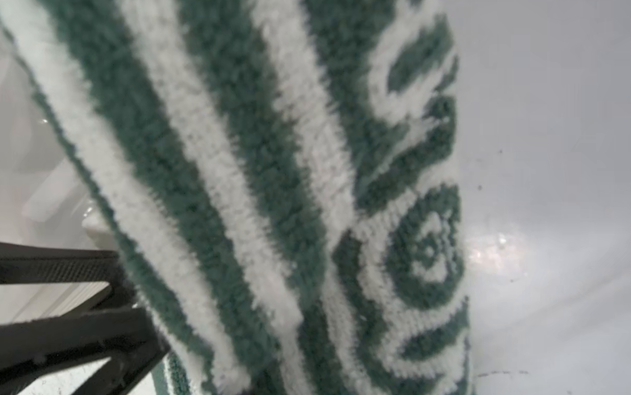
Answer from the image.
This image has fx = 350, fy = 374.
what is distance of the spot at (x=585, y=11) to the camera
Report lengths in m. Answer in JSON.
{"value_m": 0.101}
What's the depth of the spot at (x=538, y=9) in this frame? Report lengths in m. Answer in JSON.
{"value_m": 0.102}
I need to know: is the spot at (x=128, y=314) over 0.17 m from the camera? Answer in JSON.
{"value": false}
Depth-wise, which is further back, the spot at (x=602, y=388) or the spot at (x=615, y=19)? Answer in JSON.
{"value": "spot at (x=602, y=388)"}
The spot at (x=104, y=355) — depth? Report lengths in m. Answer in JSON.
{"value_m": 0.088}
